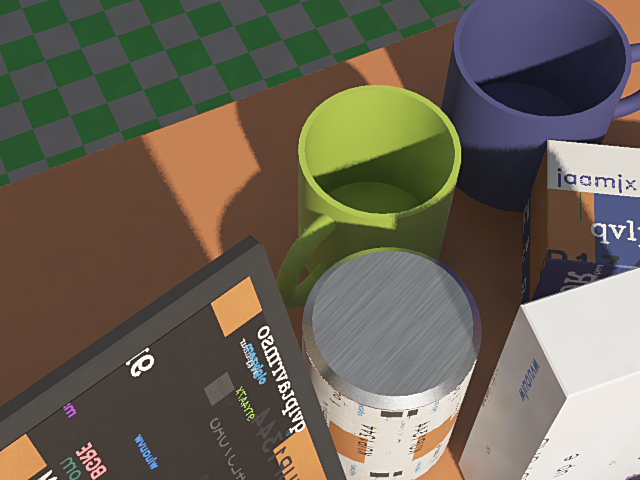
The vector from the can at (x=390, y=359) to pixel (x=446, y=303) has a length of 3.5 cm.
Seen from the camera, the can at (x=390, y=359) lies at a depth of 43.7 cm.
The camera is separated from pixel (x=446, y=303) by 45.0 cm.
The picture puts pixel (x=305, y=386) at a depth of 42.6 cm.
From the lens, the mug at (x=370, y=173) is about 59.9 cm away.
